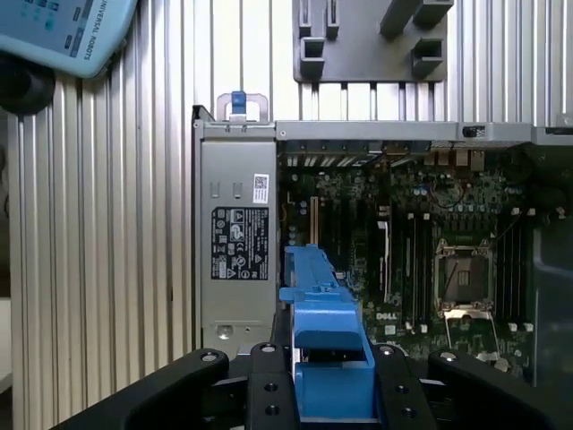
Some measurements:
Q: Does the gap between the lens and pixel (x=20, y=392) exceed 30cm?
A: yep
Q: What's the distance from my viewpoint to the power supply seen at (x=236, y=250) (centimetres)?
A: 31.5cm
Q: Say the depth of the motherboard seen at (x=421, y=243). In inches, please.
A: 18.0in
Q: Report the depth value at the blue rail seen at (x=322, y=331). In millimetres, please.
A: 107mm
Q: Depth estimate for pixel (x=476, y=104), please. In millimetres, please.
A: 483mm
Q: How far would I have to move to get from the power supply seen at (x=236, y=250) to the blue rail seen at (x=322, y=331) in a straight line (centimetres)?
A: 21.5cm
